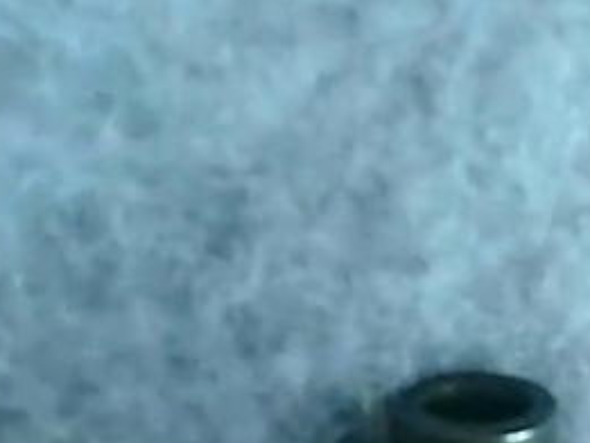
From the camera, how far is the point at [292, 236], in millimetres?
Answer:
The camera is 105 mm from the point at [292, 236].
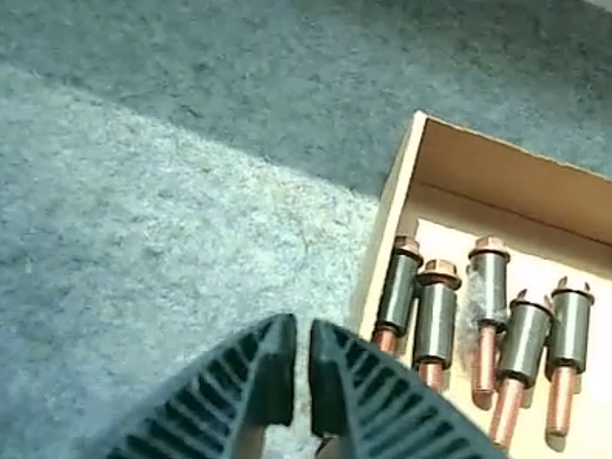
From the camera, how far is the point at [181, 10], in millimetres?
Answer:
The camera is 392 mm from the point at [181, 10].
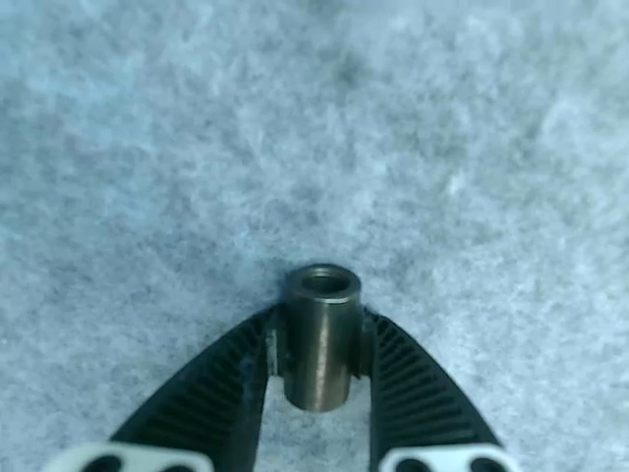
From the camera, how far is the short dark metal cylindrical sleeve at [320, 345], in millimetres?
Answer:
The camera is 105 mm from the short dark metal cylindrical sleeve at [320, 345].
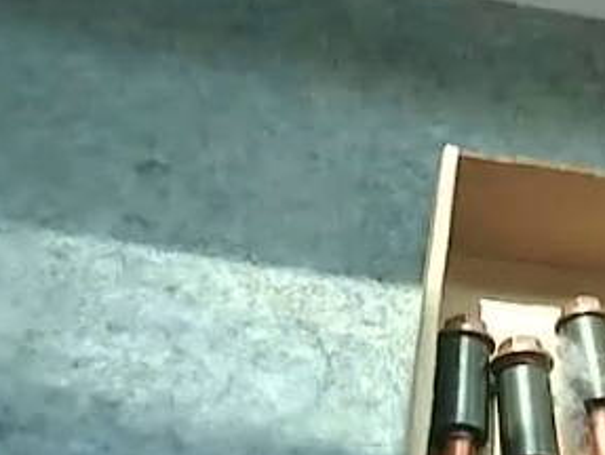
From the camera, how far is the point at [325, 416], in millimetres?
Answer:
The camera is 301 mm from the point at [325, 416].
